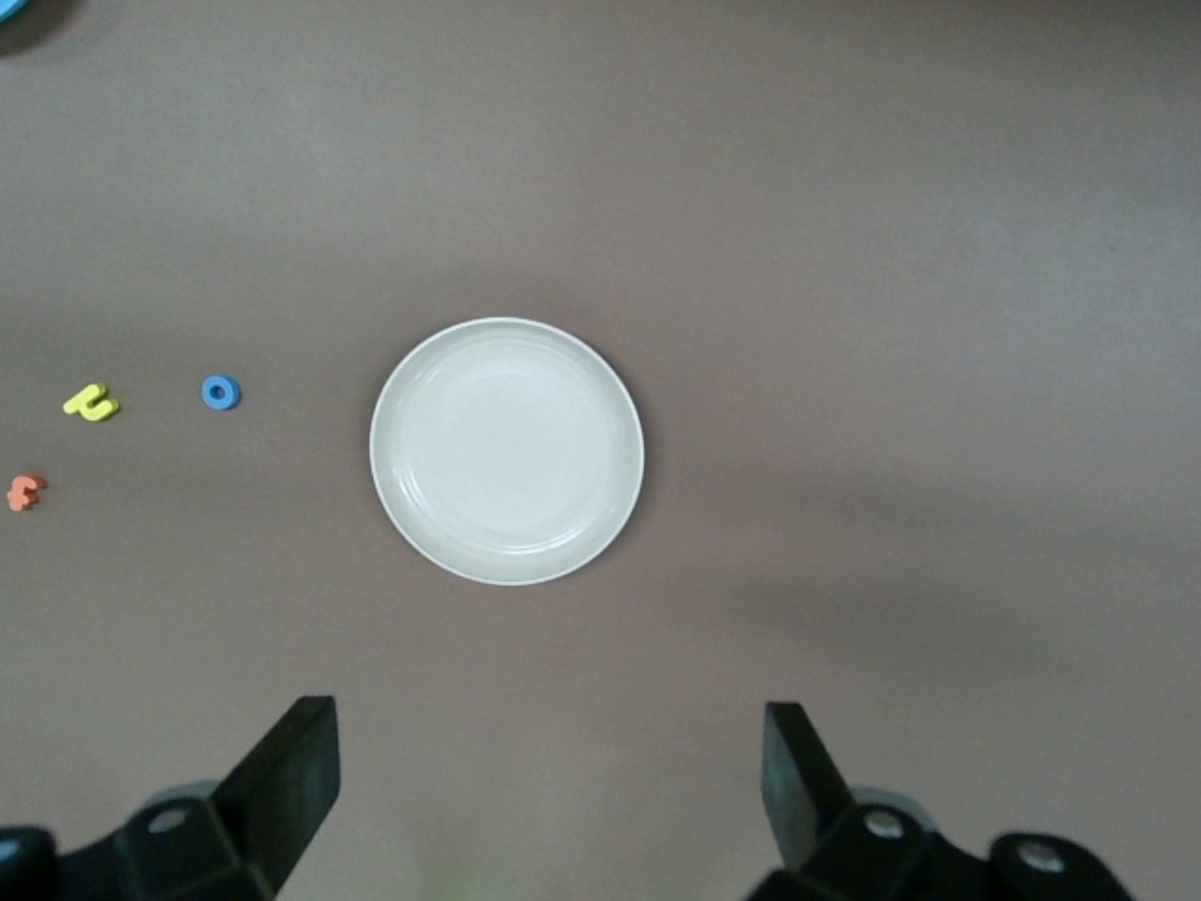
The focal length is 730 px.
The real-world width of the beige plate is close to 0.201 m.
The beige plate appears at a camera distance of 0.547 m.
